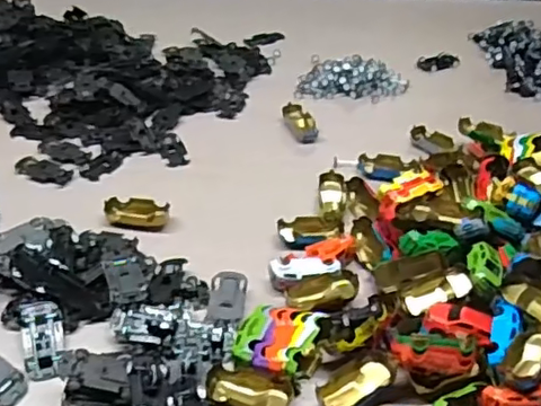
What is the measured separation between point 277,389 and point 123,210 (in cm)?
25.8

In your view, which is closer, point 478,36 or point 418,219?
point 418,219

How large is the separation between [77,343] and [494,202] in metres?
0.404

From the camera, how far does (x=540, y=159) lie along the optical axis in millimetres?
686

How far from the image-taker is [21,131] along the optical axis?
77.8 cm

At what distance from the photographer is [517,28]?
98.3 centimetres

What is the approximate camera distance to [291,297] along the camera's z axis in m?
0.569

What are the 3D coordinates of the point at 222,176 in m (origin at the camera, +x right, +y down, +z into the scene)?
(-0.053, -0.029, 0.725)

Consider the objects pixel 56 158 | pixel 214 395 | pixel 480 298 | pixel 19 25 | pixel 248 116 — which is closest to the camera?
pixel 214 395

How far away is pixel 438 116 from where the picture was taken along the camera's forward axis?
0.839m

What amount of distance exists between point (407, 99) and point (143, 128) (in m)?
0.353

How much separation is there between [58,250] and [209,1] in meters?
0.623

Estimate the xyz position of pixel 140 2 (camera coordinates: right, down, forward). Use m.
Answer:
(-0.198, -0.304, 1.000)

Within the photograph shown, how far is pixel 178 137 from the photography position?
0.781 m

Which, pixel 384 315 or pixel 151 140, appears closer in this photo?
pixel 384 315

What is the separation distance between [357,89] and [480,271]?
378 mm

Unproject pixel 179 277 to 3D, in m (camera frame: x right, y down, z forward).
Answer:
(-0.080, 0.066, 0.580)

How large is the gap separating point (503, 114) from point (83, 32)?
1.872ft

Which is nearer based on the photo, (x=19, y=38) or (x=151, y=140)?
(x=151, y=140)

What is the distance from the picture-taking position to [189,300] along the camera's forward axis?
1.840ft

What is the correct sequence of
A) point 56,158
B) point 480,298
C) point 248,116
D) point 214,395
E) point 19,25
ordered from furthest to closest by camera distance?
point 19,25
point 248,116
point 56,158
point 480,298
point 214,395

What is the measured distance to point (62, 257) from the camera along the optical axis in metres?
0.576

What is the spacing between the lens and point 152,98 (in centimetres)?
82.0
